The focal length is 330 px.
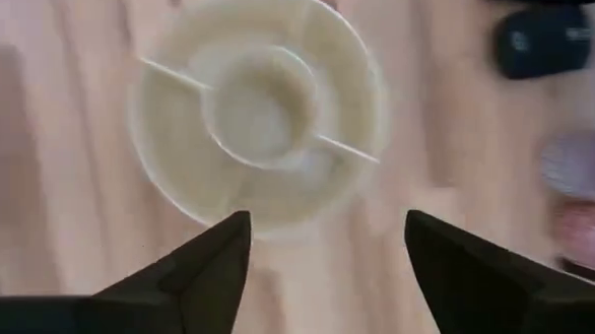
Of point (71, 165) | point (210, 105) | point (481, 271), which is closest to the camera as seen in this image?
point (481, 271)

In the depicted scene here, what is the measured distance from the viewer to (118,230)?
10.72 inches

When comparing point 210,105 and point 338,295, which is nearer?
point 210,105

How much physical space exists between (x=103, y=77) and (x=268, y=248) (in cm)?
19.7

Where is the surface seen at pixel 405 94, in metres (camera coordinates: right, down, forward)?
(0.099, -0.066, 0.302)

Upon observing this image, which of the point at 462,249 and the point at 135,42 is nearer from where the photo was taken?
the point at 462,249

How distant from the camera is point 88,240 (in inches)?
10.62

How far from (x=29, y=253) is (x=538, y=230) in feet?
1.49

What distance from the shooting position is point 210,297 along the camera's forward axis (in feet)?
0.23

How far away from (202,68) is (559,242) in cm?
36.2

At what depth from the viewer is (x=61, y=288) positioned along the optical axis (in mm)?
268

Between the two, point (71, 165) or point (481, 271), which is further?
point (71, 165)

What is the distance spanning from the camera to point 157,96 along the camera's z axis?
7.64 inches

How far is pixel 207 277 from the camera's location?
69mm

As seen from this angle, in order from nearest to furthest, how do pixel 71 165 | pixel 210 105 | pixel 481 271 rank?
pixel 481 271 < pixel 210 105 < pixel 71 165

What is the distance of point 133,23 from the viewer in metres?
0.27

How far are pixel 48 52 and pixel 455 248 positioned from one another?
0.32 m

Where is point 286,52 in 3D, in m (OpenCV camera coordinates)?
(-0.006, -0.062, 0.179)

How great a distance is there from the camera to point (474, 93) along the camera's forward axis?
31.0cm

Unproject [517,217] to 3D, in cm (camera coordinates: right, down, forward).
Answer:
(21.2, 4.9, 31.3)

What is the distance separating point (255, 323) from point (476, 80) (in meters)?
0.30

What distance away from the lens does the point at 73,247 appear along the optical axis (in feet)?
0.88

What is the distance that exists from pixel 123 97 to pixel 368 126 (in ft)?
0.66
